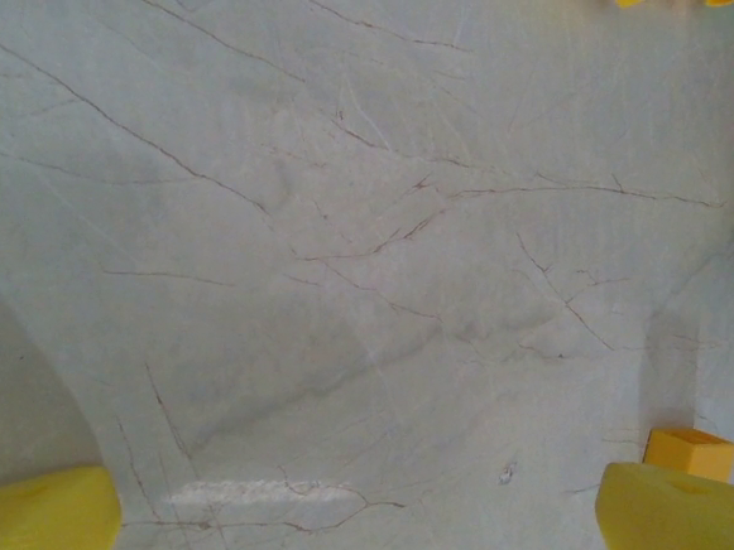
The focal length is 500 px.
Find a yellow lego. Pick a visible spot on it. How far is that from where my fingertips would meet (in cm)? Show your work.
Where the fingertips would meet: pixel (354, 491), depth ≈ 9.3 cm
Yellow lego: pixel (690, 450), depth ≈ 17.0 cm
Ahead = object depth - fingertip depth = 17.0 - 9.3 = 7.7 cm
Right of the fingertips ≈ 11.7 cm
Down from the fingertips ≈ 1.6 cm
Distance = sqrt(ahead^2 + right^2 + down^2) = sqrt(7.7^2 + 11.7^2 + 1.6^2) = 14.1 cm
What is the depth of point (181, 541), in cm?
10.2
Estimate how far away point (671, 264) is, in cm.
17.1
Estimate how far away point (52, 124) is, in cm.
8.0
